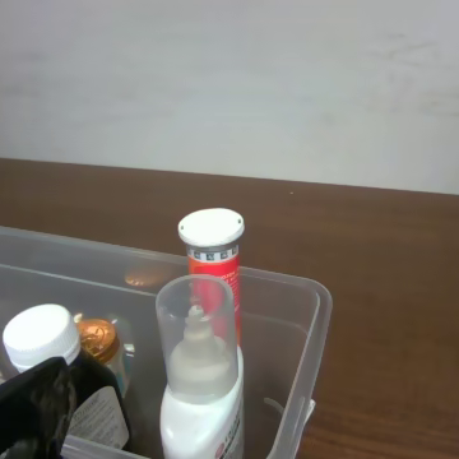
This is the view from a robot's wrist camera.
(1) Up or down, going by the wrist camera, to point the end effector at the printed label at <98, 425>?
Solution: Down.
(2) Along the gripper's pointing direction, how far is the fingertip plane from the printed label at <98, 425>? Round it.
Solution: 3 inches.
(3) Please estimate how far the bottle at <41, 335> lies ahead of the gripper tips along its pointing axis. Round it.
Solution: 3 inches.
(4) Is the target, the printed label at <98, 425>, left or right of where the fingers are?
Solution: Left.
(5) distance left right from fingers to the bottle at <41, 335>? Round it.
Solution: 4 inches left.
